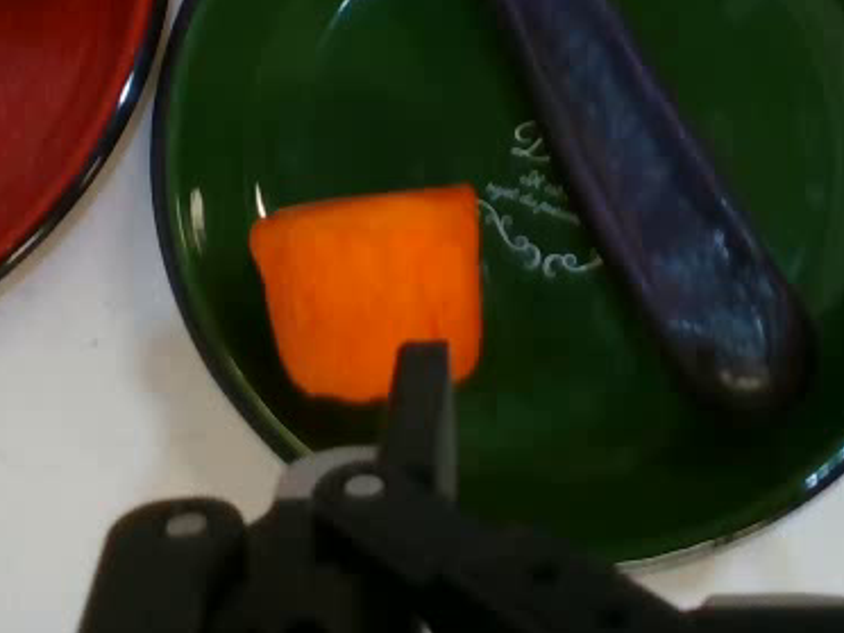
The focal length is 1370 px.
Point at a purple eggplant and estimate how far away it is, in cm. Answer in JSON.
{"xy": [731, 325], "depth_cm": 36.3}
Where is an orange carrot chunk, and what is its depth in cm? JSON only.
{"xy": [373, 273], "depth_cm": 34.1}
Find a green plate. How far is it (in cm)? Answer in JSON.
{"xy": [339, 64], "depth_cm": 40.7}
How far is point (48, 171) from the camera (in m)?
0.390
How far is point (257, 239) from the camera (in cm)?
35.5
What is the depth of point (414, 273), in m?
0.342
